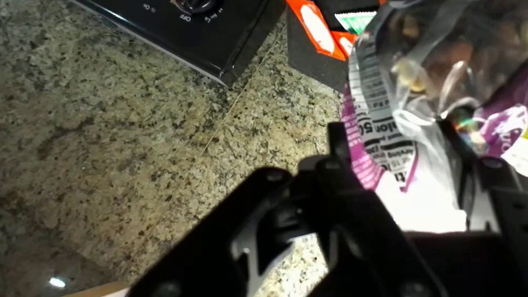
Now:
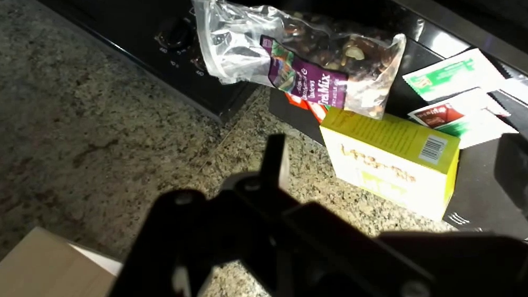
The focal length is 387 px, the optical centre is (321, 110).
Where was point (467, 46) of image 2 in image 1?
out of view
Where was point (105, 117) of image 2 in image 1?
[73, 89]
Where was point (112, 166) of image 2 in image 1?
[89, 154]
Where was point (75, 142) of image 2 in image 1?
[38, 125]
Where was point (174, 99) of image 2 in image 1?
[162, 56]
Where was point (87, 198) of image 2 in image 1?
[61, 198]
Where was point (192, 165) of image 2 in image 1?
[194, 145]
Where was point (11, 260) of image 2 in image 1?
out of view
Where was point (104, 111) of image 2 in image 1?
[70, 80]
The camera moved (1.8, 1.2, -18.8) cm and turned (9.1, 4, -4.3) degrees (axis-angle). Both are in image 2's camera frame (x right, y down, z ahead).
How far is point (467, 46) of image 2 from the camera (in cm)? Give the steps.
Match in image 1: out of view, so can't triangulate
Depth ≈ 33.6 cm
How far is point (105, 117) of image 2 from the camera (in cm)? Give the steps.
Match in image 1: (73, 89)
Lens distortion: small
Corrected for the turn = (73, 89) rotated by (-9.1, -4, 4.3) degrees = (33, 131)
Parallax in x = 33 - 105 = -72 px
Pixels from centre = 33 - 321 = -288 px
Depth = (focal length · move right - pixels from centre · move ahead) / parallax = (387 · 1.8 - (-288) · (-18.8)) / (-72) = (696.6 - 5414.4) / (-72) = -4717.8 / (-72) = 65.5 cm
